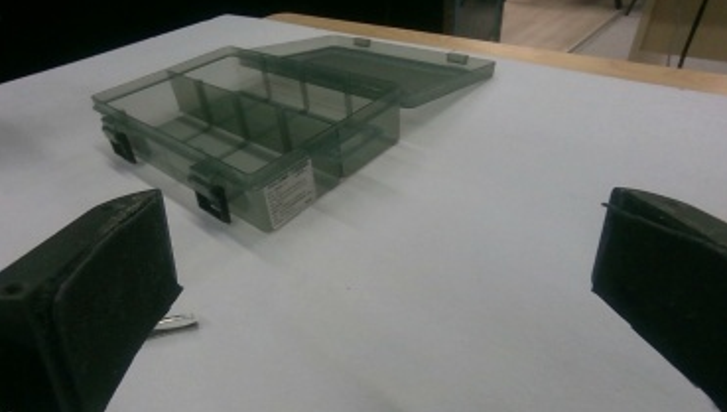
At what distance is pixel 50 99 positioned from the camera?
44.5 cm

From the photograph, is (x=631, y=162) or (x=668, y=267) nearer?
(x=668, y=267)

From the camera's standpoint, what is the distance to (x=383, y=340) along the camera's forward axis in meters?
0.178

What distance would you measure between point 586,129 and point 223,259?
0.843ft

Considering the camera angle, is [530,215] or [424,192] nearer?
[530,215]

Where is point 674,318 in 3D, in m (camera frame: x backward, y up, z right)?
(-0.071, -0.019, 0.051)

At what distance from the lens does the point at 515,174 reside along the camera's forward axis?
0.268 m

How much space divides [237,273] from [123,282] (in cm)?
15.5

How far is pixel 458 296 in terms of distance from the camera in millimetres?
194

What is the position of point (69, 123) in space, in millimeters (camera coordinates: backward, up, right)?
(-388, 77, -272)

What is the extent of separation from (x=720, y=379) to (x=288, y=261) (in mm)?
182

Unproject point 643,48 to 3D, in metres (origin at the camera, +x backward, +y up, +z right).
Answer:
(-1.416, 0.513, 0.910)

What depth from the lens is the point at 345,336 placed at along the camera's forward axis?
0.595 ft

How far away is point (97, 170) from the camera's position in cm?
31.3

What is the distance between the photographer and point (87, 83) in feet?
1.573

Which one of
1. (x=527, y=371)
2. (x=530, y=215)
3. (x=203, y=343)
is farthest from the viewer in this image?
(x=530, y=215)

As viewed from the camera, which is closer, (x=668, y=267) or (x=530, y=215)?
(x=668, y=267)

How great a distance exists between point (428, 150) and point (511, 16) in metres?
2.917

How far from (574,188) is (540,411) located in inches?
5.70

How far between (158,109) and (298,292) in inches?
9.51

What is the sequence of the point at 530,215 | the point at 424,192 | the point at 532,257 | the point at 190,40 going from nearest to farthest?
the point at 532,257
the point at 530,215
the point at 424,192
the point at 190,40

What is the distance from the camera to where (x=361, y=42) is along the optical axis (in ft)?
1.562

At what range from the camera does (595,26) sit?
2471mm
